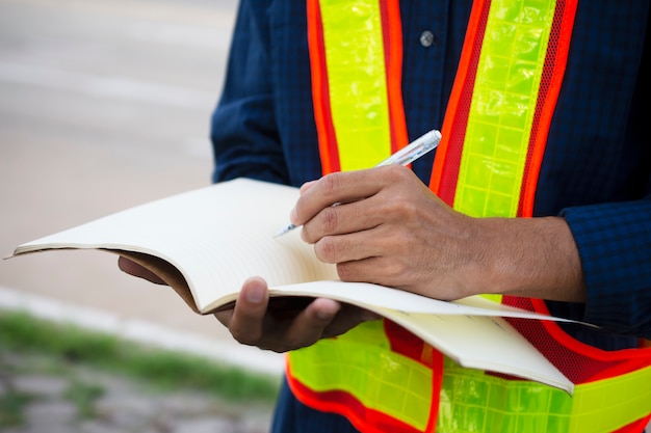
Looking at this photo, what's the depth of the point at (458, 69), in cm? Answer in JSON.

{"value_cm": 99.6}

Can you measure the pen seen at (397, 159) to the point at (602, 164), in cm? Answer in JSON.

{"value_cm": 16.0}

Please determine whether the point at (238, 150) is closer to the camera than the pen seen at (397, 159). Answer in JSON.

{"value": false}

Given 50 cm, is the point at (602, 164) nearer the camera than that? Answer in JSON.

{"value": false}

